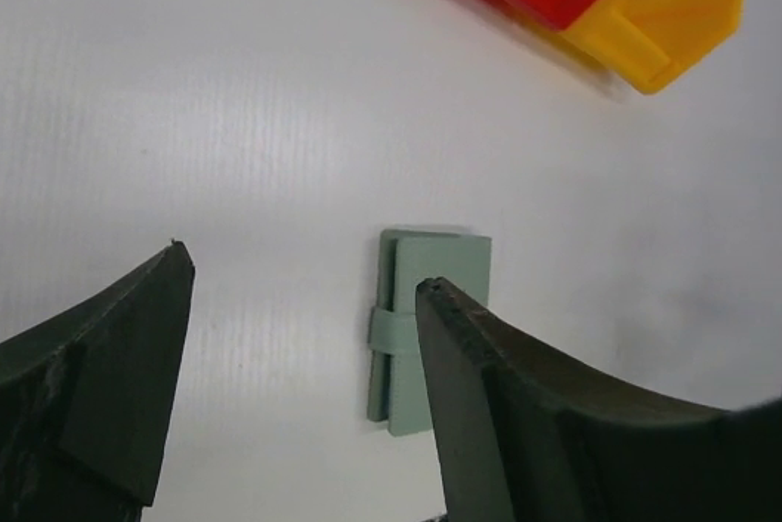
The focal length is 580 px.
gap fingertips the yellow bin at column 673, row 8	39.8 centimetres
